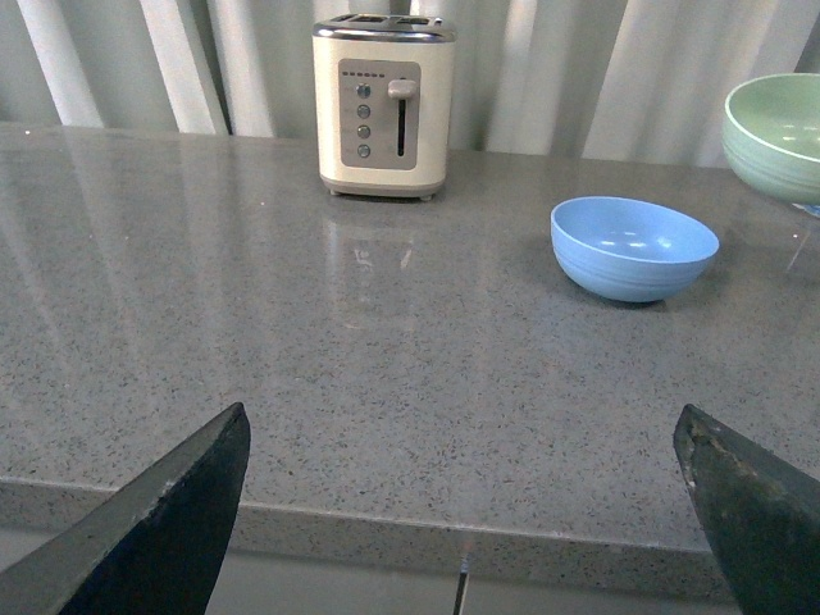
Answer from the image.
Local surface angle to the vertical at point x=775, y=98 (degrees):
8
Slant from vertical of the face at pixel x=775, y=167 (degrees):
22
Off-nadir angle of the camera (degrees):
58
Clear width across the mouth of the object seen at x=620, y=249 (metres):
0.12
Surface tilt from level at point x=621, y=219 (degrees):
72
